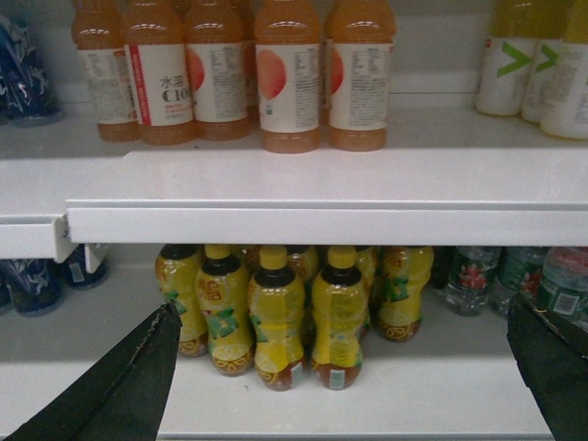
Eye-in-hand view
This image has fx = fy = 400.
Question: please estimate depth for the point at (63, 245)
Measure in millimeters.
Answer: Estimated at 327 mm.

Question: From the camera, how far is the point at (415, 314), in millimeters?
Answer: That's 551 mm.

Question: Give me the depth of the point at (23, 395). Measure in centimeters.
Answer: Somewhere near 52.3 cm.

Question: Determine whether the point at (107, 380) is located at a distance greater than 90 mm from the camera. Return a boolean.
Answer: false

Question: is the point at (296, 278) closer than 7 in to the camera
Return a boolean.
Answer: false

